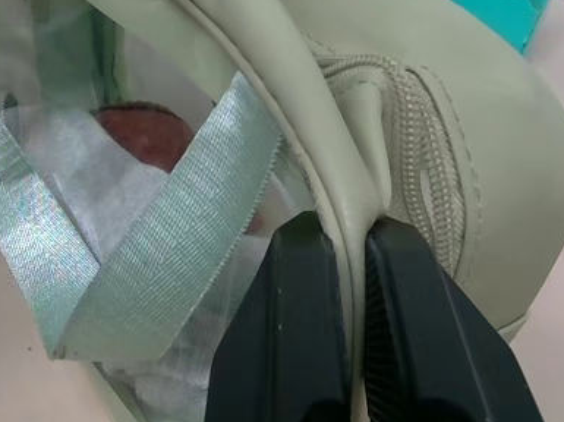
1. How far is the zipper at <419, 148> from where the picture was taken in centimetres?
10.7cm.
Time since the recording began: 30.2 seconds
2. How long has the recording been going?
The recording has been going for 30.2 seconds.
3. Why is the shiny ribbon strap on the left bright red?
It isn't; it's pale blue-green
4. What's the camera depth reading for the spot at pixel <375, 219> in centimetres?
8.7cm.
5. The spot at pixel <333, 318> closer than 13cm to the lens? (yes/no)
Yes.
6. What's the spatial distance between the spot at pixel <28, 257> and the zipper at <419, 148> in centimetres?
11.8cm.
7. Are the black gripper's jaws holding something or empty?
Holding the bag's edge
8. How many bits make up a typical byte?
Eight bits
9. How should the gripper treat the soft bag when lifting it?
Grip the seam firmly, lift slowly
